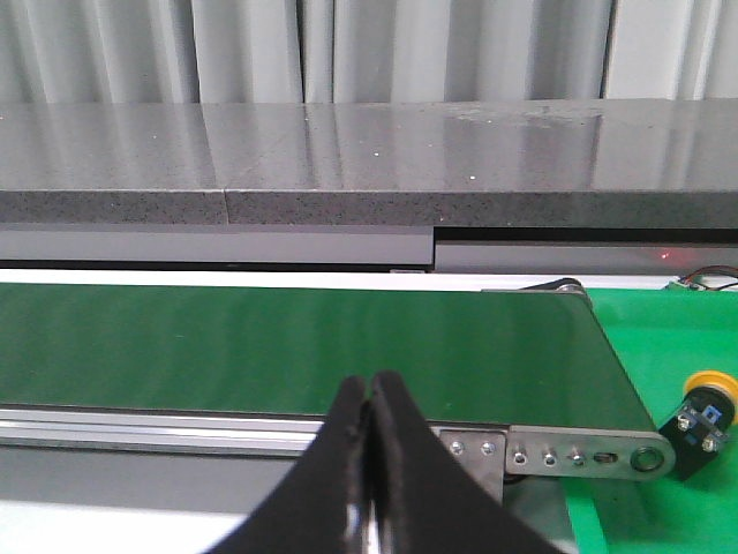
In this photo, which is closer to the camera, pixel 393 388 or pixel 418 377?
pixel 393 388

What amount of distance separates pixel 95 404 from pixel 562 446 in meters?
0.256

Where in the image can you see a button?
(701, 420)

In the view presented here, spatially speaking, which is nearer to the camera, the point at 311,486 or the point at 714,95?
the point at 311,486

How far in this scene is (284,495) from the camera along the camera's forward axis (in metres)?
0.073

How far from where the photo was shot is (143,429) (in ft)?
1.054

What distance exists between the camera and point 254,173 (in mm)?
662

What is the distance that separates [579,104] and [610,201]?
0.592m

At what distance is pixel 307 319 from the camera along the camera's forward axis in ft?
1.321

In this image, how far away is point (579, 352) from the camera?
1.167 feet

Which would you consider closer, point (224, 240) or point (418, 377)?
point (418, 377)

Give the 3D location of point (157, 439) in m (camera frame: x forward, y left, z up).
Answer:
(0.323, 0.123, -0.099)

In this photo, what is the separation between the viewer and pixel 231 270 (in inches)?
25.62

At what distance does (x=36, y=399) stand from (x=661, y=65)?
1.207m

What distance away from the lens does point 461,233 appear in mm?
628

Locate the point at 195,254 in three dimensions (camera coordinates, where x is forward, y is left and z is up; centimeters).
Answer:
(64.7, 20.4, 1.2)

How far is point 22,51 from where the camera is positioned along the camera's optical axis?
1231mm

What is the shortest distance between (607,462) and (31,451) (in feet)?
1.252
